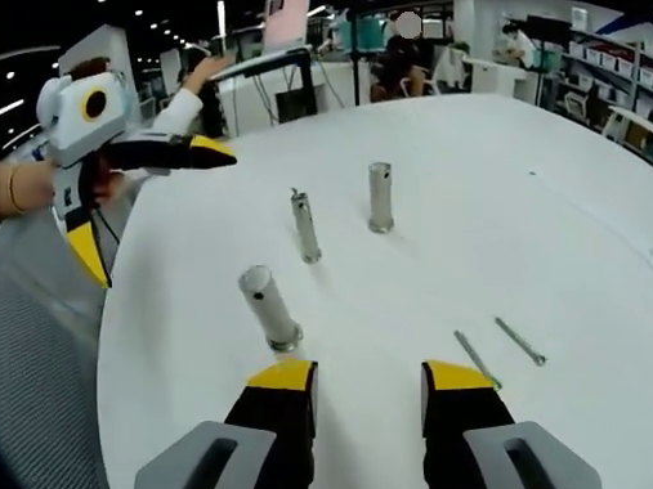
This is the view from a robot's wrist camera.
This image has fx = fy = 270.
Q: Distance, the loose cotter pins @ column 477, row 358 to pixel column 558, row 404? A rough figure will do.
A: ~0.07m
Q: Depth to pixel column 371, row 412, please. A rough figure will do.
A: ~0.14m
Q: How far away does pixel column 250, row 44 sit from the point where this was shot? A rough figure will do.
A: ~3.70m
